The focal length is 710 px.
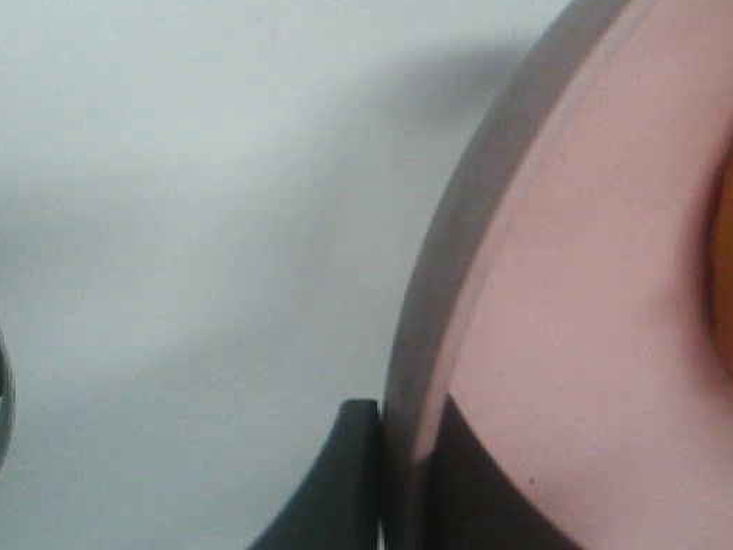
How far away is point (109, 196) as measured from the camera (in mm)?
192

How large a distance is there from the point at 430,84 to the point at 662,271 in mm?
123

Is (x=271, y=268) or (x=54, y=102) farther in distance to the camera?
(x=271, y=268)

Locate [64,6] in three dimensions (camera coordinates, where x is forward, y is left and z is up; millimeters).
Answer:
(175, 73, 65)

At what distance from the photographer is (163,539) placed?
224 mm

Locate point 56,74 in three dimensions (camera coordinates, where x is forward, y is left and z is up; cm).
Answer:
(17.7, 7.7, 5.0)

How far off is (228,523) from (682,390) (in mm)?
153

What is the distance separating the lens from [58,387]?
7.71 inches

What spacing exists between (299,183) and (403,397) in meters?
0.133

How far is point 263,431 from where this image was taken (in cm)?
23.5

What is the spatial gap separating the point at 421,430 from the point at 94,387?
136 mm

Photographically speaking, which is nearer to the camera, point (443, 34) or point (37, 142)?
point (37, 142)

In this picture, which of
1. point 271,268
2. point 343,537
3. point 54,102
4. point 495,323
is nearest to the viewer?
point 343,537

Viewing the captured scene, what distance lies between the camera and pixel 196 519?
8.99 inches

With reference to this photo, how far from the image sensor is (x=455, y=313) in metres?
0.089

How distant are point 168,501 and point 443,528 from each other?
163mm

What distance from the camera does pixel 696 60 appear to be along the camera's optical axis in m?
0.120

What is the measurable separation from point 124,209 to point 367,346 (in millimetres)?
97

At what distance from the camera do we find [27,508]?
199 millimetres

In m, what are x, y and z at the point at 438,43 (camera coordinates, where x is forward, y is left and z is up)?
(0.233, -0.024, 0.077)

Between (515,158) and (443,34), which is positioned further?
(443,34)

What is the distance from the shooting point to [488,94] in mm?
250

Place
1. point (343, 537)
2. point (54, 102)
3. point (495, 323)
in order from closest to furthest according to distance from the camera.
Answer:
point (343, 537) → point (495, 323) → point (54, 102)
